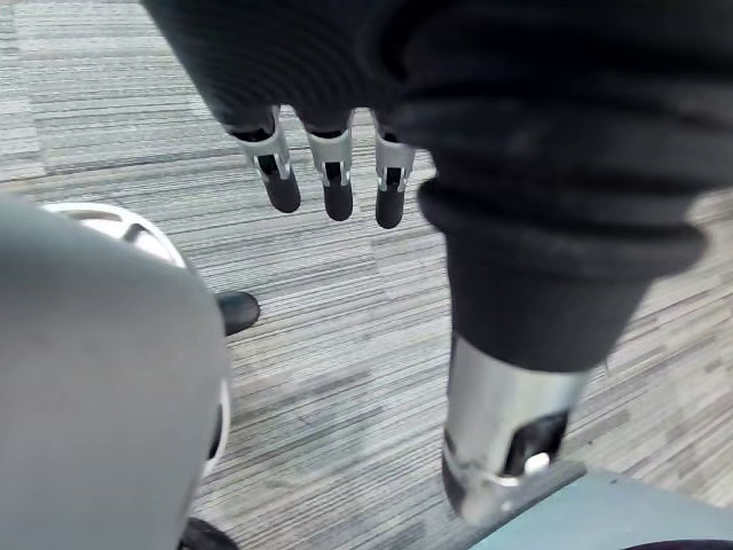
What's the depth of the spot at [590, 423] in this frame?
A) 18.0 inches
B) 30.9 inches
C) 52.8 inches
B
Distance, the spot at [591, 513] to the spot at [590, 423]?
A) 14.2 inches
B) 8.1 inches
B
I'd like to know the distance between the spot at [514, 461] and the spot at [86, 339].
A) 5.3 inches
B) 10.9 inches
C) 2.6 inches
A
